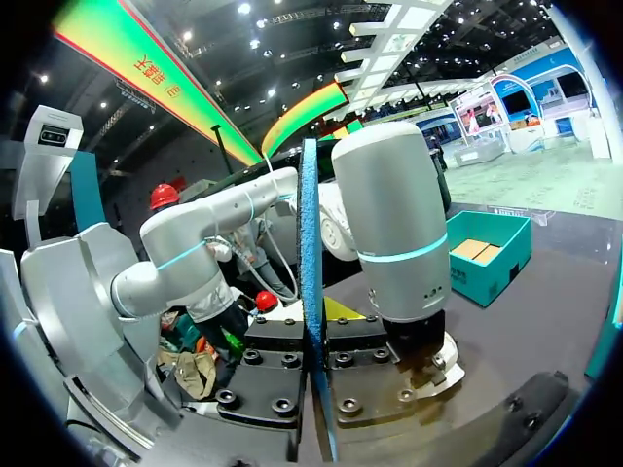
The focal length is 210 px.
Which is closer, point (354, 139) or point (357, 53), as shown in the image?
point (354, 139)

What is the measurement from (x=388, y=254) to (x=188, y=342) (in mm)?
2924

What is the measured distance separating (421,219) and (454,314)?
0.50 metres

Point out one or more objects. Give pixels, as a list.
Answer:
- insole [310, 253]

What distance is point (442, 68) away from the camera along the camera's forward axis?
5.25 metres

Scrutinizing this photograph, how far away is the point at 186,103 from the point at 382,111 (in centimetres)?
669.4

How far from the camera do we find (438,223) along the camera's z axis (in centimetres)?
15.3

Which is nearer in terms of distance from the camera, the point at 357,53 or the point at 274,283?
the point at 274,283

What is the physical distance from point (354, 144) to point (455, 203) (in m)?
4.05

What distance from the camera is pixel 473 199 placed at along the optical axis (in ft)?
9.75

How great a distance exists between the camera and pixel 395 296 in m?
0.17

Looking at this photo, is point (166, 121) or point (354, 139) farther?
point (166, 121)

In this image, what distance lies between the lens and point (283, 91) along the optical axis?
19.219ft

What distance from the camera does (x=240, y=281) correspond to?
8.425ft

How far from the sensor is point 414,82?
239.64 inches

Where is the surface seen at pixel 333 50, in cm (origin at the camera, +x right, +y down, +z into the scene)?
(51.9, -531.7, 461.8)

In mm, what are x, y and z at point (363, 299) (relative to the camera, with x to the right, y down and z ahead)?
(188, 298, 770)

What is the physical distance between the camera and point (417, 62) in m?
5.27
